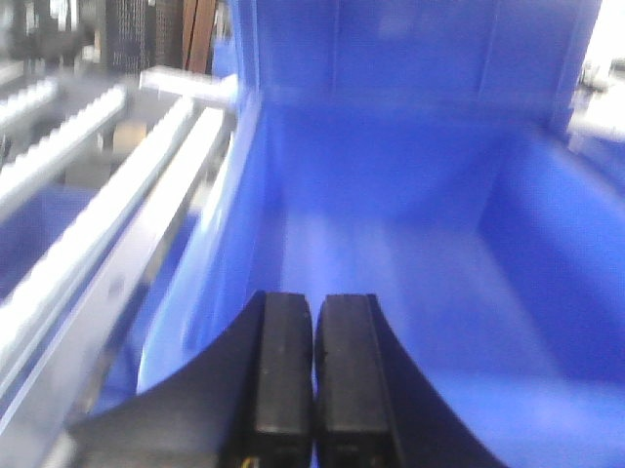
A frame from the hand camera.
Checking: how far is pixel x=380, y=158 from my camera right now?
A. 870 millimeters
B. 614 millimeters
B. 614 millimeters

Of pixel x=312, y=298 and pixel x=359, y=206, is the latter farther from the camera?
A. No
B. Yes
B. Yes

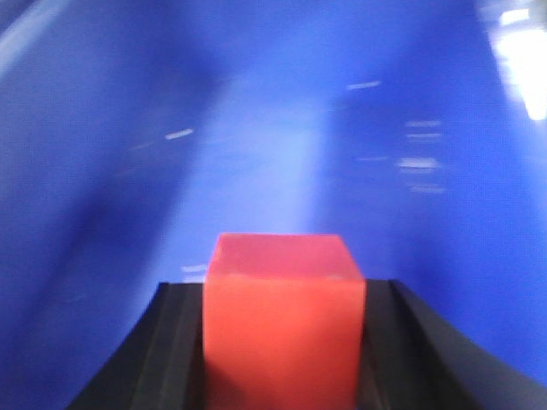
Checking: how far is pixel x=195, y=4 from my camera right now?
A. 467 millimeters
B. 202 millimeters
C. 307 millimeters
A. 467 millimeters

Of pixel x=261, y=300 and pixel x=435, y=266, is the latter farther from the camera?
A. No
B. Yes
B. Yes

